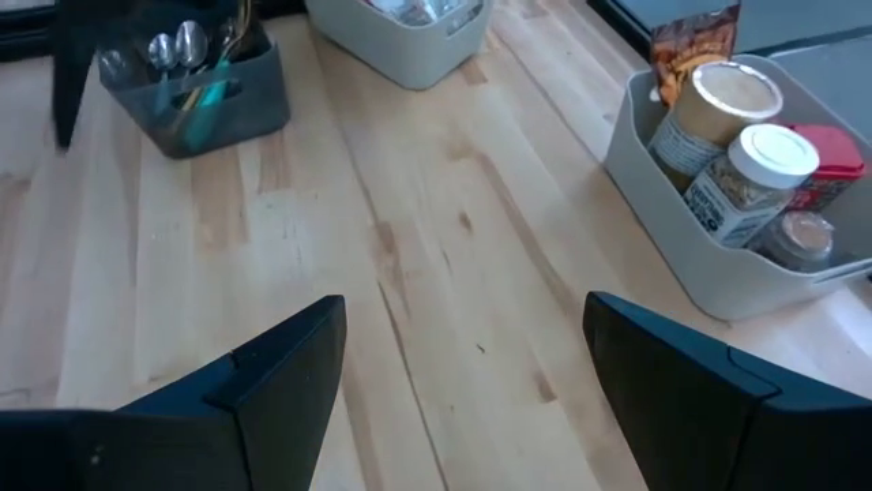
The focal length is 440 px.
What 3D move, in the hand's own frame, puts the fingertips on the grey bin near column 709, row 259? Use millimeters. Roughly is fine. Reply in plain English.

It's 179 millimetres to the right, 61 millimetres down and 183 millimetres forward in the gripper's frame.

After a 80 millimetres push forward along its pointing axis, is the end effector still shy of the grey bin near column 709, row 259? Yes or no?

Yes

